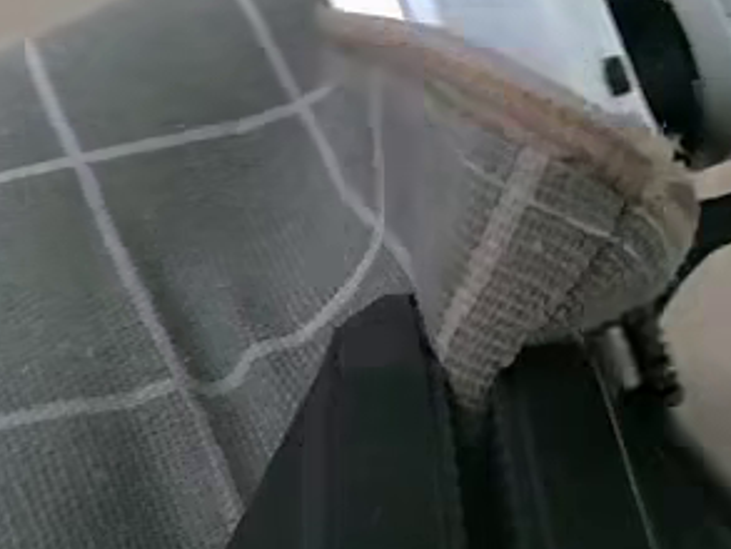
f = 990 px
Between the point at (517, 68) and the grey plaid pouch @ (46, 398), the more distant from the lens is the grey plaid pouch @ (46, 398).
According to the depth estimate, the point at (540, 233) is 0.07 meters from the camera.
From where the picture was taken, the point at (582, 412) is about 0.07 meters away.
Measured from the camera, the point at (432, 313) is 0.08 meters away.
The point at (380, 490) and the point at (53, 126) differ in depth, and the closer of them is the point at (380, 490).
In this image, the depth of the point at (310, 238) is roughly 0.13 meters.
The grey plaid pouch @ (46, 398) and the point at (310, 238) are 0.04 meters apart.
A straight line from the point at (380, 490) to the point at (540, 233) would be 0.02 meters long.
